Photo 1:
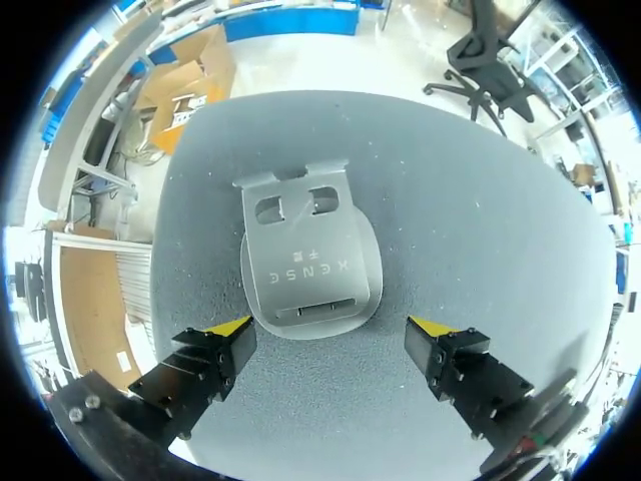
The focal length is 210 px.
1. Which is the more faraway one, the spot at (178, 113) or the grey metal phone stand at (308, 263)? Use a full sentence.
In terms of distance to the camera, between the spot at (178, 113) and the grey metal phone stand at (308, 263) the larger belongs to the spot at (178, 113).
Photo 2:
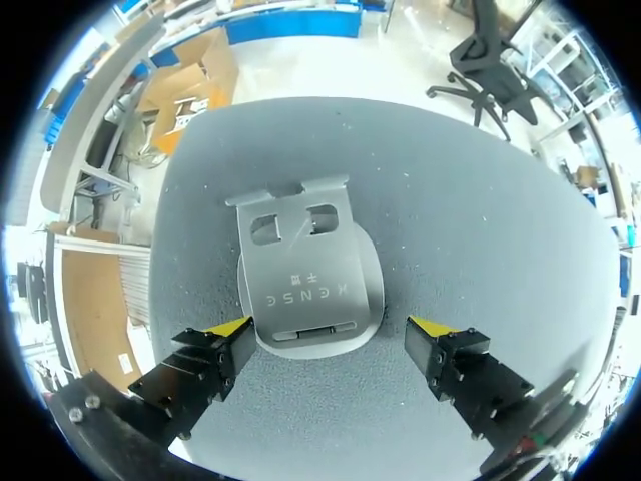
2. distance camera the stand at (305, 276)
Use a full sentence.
Looking through the camera, the stand at (305, 276) is about 103 mm away.
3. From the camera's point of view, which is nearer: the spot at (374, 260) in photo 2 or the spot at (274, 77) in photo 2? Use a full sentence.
Between the spot at (374, 260) in photo 2 and the spot at (274, 77) in photo 2, the one closer to the camera is the spot at (374, 260) in photo 2.
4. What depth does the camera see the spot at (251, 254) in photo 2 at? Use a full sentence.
The picture puts the spot at (251, 254) in photo 2 at a depth of 103 mm.
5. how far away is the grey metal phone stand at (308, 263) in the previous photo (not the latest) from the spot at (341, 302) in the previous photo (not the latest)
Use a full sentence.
The actual distance between the spot at (341, 302) in the previous photo (not the latest) and the grey metal phone stand at (308, 263) in the previous photo (not the latest) is close to 27 mm.
